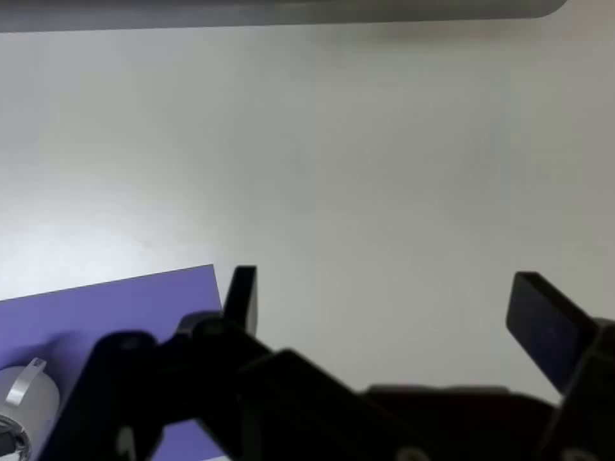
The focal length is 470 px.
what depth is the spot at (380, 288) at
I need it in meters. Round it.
0.61 m or so.
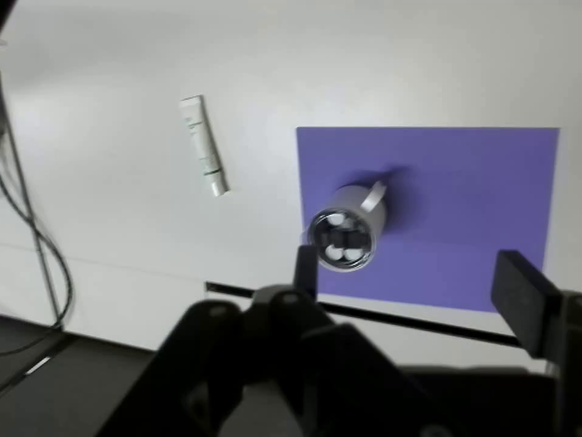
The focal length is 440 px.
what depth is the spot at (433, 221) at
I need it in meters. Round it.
0.59 m or so.
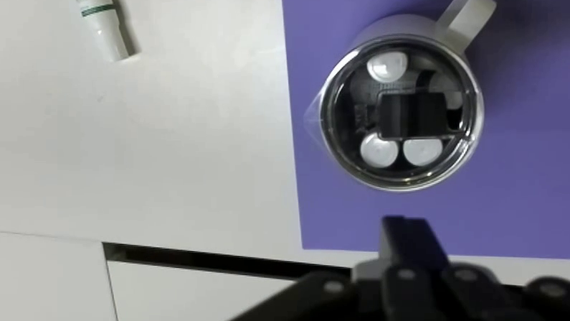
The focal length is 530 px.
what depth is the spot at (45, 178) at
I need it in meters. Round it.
0.47 m or so.
